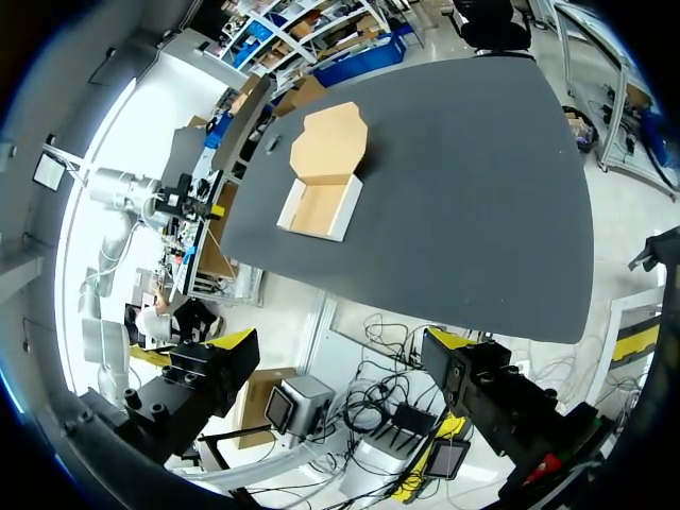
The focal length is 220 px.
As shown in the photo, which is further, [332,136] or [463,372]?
[332,136]

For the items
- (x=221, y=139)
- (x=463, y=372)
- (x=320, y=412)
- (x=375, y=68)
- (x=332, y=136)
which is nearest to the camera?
(x=463, y=372)

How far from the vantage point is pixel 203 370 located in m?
0.06

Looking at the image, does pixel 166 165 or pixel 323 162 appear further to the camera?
pixel 166 165

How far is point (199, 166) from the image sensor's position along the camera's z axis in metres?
2.20

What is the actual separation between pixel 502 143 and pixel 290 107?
7.619 feet

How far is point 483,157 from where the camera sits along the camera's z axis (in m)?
0.32

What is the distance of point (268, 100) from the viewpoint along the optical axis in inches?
83.05

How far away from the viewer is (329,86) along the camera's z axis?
7.514 ft

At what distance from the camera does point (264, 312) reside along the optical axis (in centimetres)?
178.9

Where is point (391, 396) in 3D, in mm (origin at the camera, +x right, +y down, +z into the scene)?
(236, 677, 901)

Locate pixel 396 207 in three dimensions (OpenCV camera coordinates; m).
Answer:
(0.103, -0.090, 0.408)

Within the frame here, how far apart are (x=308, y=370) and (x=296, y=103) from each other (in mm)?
2277

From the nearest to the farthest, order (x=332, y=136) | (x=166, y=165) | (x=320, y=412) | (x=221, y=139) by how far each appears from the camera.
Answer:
1. (x=332, y=136)
2. (x=320, y=412)
3. (x=221, y=139)
4. (x=166, y=165)

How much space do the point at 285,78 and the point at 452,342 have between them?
3.89 meters

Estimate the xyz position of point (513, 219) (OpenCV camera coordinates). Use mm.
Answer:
(266, -56, 270)

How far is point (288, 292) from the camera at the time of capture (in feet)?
5.45

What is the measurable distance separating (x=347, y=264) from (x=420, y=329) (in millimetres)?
757

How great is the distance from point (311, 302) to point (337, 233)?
3.653 ft

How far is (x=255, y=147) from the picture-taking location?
8.506ft

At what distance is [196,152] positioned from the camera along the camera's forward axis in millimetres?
2455

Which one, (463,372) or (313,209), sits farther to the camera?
(313,209)

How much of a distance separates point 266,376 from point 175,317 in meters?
1.65
